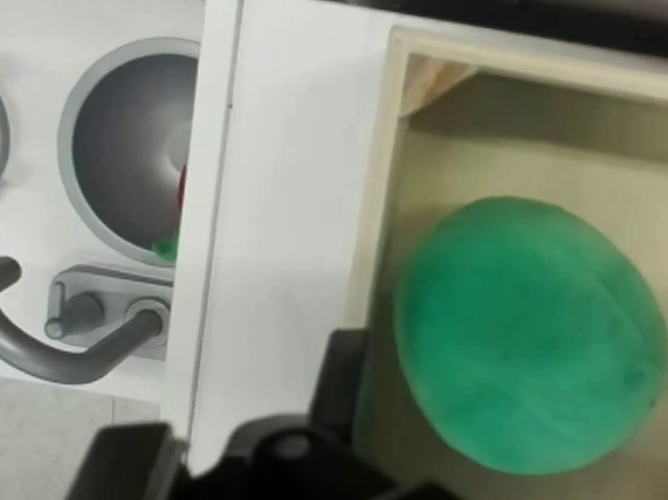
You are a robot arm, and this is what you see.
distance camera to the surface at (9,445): 1205 mm
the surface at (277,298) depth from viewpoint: 249 mm
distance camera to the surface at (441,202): 234 mm
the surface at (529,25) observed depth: 263 mm
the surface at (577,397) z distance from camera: 186 mm
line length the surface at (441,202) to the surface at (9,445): 1106 mm
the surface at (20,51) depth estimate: 640 mm
